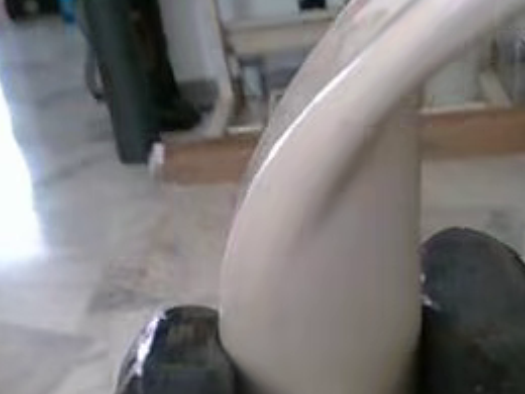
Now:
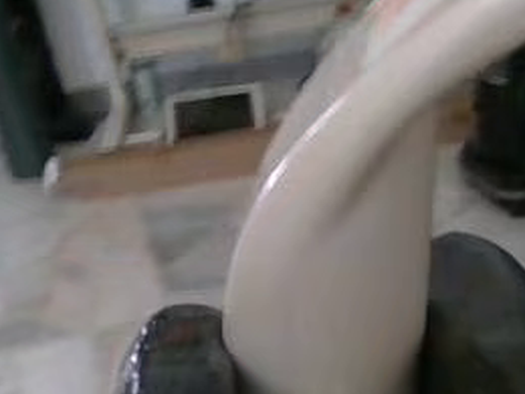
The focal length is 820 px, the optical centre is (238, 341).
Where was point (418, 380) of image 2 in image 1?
on the gripper
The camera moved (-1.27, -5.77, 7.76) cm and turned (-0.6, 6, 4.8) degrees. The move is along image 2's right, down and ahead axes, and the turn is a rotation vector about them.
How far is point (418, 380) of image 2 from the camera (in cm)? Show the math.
Match in image 1: it moves with the camera, so can't triangulate
Depth by eye ≈ 8.3 cm
